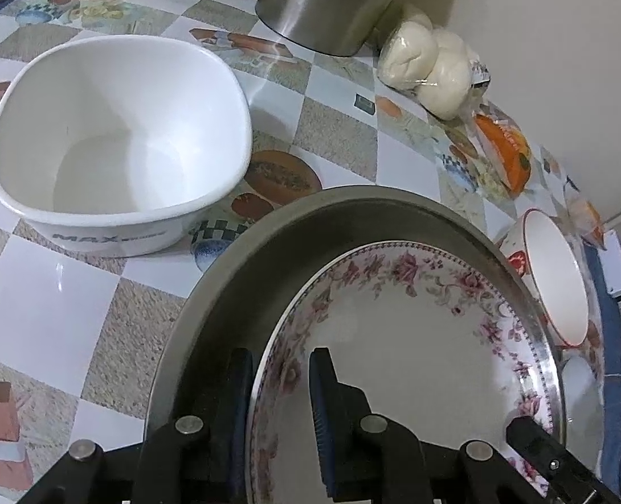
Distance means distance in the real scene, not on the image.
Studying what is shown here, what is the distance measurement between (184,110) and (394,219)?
0.122m

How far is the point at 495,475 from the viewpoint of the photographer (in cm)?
5.8

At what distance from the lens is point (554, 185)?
0.467 metres

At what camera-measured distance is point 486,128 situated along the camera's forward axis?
0.350 m

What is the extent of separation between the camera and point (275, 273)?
0.123 m

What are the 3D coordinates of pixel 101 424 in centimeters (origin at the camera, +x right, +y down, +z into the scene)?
(-8.8, 7.3, 11.6)

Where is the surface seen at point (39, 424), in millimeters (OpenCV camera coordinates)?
(-114, 73, 102)

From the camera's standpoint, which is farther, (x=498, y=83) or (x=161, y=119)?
(x=498, y=83)

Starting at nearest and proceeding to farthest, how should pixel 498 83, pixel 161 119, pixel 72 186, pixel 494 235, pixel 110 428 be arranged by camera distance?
pixel 110 428 < pixel 72 186 < pixel 161 119 < pixel 494 235 < pixel 498 83

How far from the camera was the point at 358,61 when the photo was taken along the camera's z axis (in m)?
0.340

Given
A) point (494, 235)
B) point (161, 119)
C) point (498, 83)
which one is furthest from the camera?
point (498, 83)

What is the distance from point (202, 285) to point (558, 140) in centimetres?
64.6

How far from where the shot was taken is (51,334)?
121 mm

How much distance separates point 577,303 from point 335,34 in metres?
0.336

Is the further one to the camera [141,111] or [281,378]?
[141,111]

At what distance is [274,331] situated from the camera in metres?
0.108

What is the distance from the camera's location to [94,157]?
0.536 ft

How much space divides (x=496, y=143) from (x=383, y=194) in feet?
0.906

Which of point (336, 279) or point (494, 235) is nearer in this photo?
point (336, 279)

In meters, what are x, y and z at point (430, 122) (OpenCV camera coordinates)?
(0.128, -0.137, 0.335)

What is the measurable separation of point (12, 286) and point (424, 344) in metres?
0.208

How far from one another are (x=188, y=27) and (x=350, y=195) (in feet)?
0.766

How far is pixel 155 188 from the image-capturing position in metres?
0.174
